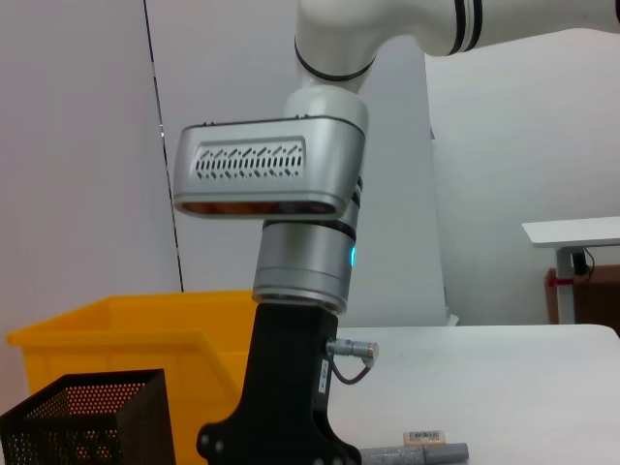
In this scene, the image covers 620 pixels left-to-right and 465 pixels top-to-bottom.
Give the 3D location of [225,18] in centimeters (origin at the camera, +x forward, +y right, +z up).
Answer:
(84.1, -11.1, 30.6)

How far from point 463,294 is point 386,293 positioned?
169.6 cm

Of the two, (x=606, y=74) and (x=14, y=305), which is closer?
(x=14, y=305)

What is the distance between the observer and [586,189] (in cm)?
225.4

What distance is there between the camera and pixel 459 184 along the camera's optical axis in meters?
2.366

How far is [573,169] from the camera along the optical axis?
7.397ft

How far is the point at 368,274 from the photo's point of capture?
2.733 ft

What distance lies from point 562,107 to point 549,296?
2.348 ft

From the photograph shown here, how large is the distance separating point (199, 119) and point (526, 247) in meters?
1.806

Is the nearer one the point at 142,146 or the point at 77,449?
the point at 77,449

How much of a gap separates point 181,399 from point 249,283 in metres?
0.437

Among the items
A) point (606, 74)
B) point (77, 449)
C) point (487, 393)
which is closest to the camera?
point (77, 449)

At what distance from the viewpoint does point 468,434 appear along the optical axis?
48.0cm

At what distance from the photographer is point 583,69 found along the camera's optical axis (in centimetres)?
220.0

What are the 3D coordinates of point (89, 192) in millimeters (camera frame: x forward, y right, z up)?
(720, -259, 52)

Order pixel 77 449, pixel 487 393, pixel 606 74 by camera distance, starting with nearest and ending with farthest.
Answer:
pixel 77 449 < pixel 487 393 < pixel 606 74

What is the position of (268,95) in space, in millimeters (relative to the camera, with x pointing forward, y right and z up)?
(838, -49, 198)

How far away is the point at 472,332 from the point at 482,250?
5.644 ft

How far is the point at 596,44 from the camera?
218.0 centimetres

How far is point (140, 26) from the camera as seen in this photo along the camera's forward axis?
2.806 feet

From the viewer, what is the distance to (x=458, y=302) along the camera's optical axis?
7.997 ft

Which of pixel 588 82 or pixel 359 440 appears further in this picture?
pixel 588 82

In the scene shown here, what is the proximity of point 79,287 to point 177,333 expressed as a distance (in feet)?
1.013
